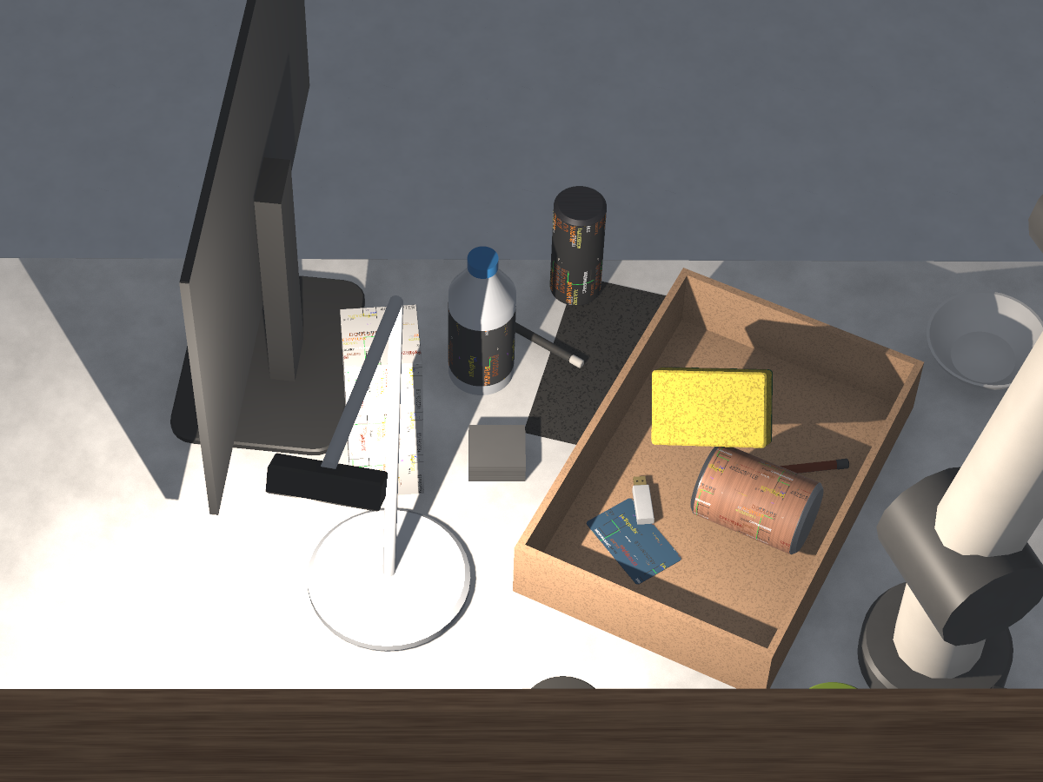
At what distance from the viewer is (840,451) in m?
2.566

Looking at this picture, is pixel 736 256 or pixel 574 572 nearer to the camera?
pixel 574 572

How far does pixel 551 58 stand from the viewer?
3944mm

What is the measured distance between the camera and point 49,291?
2.669 meters

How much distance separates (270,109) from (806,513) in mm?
631

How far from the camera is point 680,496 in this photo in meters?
2.529

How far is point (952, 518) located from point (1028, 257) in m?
1.575

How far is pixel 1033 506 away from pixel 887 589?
1.049 ft

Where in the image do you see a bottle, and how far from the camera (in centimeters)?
(481, 325), 251.1 centimeters

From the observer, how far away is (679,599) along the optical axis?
2457mm

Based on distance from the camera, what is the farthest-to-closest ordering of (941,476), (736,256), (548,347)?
(736,256)
(548,347)
(941,476)

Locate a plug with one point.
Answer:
(642, 500)

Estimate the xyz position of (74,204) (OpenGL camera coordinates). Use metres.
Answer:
(-0.647, 0.270, -3.747)

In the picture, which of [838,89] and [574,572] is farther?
[838,89]

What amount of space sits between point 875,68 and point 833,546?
165.4 cm

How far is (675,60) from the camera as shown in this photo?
12.952 feet

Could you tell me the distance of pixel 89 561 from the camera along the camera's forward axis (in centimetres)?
247.2

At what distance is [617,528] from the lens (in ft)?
8.213

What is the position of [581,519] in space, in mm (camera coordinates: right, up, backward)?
(59, -124, -2510)
